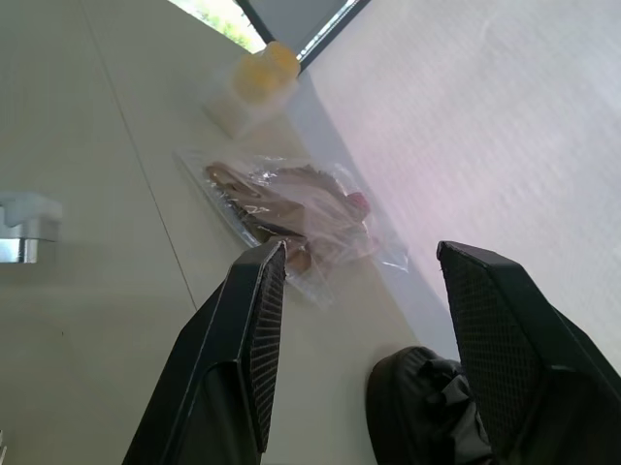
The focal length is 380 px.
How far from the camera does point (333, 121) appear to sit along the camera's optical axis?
0.893 metres

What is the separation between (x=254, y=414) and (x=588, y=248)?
0.735m

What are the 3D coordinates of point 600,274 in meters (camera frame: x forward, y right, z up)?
(0.614, 0.477, -0.069)

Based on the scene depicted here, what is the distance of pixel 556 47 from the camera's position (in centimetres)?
66.4

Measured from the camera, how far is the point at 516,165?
692 millimetres

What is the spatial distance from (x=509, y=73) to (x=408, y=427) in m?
0.662

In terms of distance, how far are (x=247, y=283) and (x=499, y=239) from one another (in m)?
0.725

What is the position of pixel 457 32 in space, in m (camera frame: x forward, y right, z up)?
(0.758, 0.302, 0.401)

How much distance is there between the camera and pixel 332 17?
0.919 meters

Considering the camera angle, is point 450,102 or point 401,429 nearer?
point 401,429

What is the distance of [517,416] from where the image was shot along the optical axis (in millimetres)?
64

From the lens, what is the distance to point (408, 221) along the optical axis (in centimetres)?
78.4

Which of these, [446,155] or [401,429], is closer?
[401,429]

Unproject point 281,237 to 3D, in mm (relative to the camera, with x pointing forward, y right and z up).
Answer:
(383, -25, -6)

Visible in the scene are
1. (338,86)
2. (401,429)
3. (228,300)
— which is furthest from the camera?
(338,86)

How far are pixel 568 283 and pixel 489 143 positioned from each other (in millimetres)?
284

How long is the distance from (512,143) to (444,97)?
0.535 feet

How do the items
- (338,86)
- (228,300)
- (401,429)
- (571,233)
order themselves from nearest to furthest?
(228,300), (401,429), (571,233), (338,86)

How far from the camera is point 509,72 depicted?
706 millimetres

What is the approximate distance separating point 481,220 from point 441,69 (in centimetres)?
31.9

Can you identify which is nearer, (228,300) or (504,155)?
(228,300)

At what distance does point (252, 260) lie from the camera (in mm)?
81

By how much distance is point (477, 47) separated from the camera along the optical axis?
737mm
